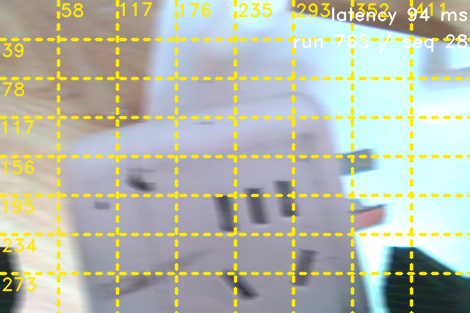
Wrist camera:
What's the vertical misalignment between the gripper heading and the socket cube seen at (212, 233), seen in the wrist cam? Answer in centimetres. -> up: 1.1 centimeters
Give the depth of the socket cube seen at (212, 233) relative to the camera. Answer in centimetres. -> approximately 8.9 centimeters
